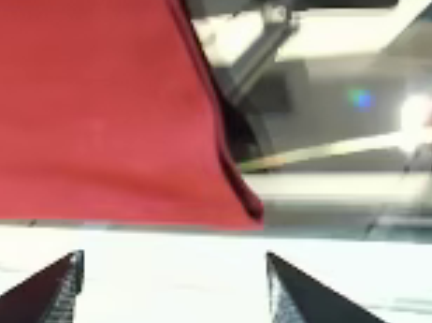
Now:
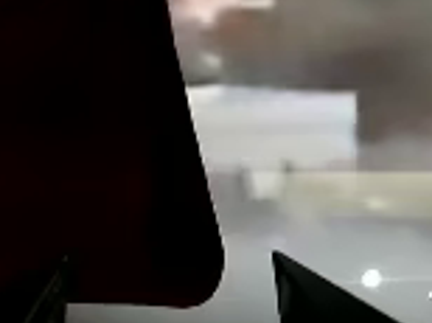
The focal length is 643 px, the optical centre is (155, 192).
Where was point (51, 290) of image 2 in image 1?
on the gripper
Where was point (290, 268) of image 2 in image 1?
on the gripper
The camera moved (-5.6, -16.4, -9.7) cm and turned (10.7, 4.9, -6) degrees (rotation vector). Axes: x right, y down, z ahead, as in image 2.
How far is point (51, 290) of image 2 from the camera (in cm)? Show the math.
Same point in image 1: it moves with the camera, so can't triangulate
Depth by eye ≈ 14.5 cm
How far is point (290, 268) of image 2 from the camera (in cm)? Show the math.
Same point in image 1: it moves with the camera, so can't triangulate
Depth by eye ≈ 15.3 cm
